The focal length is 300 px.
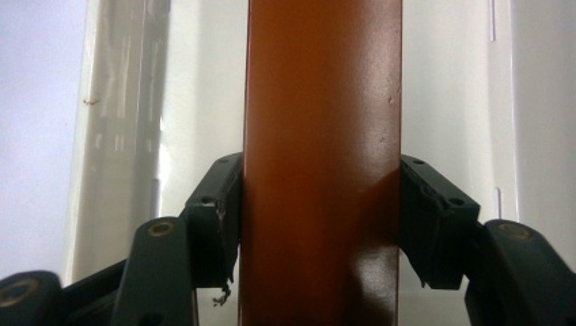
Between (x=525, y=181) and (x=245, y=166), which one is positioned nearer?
(x=245, y=166)

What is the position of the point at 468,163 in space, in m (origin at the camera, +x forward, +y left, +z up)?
(0.155, -0.095, -0.001)

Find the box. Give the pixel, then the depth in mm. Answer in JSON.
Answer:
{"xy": [319, 87], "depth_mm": 78}

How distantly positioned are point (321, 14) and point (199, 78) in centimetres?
8.3

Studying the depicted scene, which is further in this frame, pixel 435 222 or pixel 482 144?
pixel 482 144

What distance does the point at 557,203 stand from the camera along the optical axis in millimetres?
134

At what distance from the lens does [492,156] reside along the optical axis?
15.6 cm

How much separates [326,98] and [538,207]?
136mm

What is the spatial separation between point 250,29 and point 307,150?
1.39 inches

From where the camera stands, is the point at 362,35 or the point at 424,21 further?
the point at 424,21

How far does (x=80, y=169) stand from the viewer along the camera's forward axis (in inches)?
3.93

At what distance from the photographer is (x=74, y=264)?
0.097 metres

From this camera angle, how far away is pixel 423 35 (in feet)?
0.517

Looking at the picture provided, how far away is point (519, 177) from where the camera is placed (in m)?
0.153

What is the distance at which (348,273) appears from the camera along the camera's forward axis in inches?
3.02

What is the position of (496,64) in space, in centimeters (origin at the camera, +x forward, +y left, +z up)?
(15.9, -11.4, 5.4)

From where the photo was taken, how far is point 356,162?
7.8 cm

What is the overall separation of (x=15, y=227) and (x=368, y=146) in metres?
0.155
